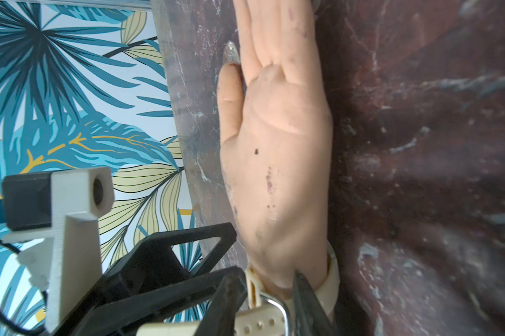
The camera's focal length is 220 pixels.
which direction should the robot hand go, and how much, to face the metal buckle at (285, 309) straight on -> About 0.4in right and 0.4in down.
